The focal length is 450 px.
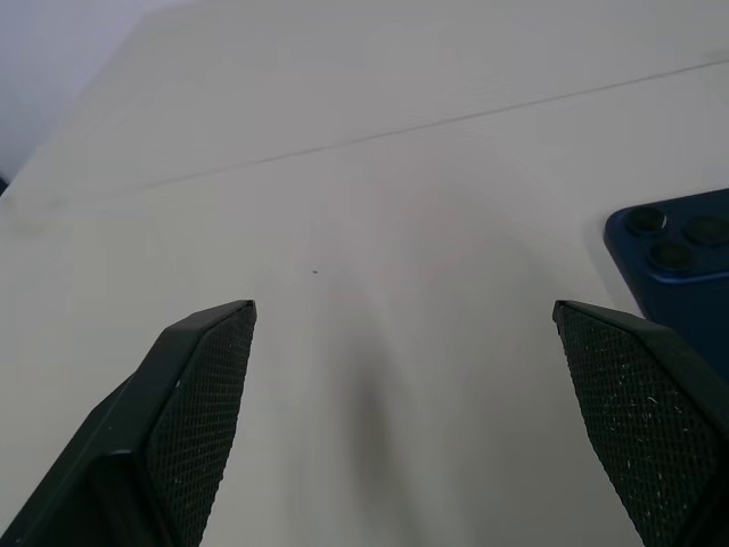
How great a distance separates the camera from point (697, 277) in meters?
0.153

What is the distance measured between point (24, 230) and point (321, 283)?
0.687 ft

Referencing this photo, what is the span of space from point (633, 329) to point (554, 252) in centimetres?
10.8

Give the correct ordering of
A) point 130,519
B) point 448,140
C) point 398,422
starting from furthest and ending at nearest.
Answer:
1. point 448,140
2. point 398,422
3. point 130,519

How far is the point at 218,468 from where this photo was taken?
3.06 inches

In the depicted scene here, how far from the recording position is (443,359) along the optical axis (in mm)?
155

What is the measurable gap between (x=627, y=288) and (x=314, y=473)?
127mm

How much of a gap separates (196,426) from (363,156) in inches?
7.85

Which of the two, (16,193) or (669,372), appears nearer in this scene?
(669,372)

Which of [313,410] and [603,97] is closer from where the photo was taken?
[313,410]

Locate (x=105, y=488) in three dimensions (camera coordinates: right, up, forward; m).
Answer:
(-0.032, -0.026, 0.055)

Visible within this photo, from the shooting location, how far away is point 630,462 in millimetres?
73

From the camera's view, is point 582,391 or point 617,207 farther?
point 617,207

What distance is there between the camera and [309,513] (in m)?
0.132

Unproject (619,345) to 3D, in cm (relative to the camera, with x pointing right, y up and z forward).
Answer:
(4.4, -1.2, 7.7)

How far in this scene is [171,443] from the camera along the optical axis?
6.1 centimetres

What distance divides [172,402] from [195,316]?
26 mm

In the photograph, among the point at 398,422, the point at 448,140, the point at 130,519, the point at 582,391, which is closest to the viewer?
the point at 130,519

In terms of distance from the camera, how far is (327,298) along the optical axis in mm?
184

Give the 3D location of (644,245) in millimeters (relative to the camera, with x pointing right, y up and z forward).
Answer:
(104, 11, 166)

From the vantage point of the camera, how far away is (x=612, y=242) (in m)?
0.172

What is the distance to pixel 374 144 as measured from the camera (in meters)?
0.251

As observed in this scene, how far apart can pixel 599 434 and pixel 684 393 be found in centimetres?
2.5
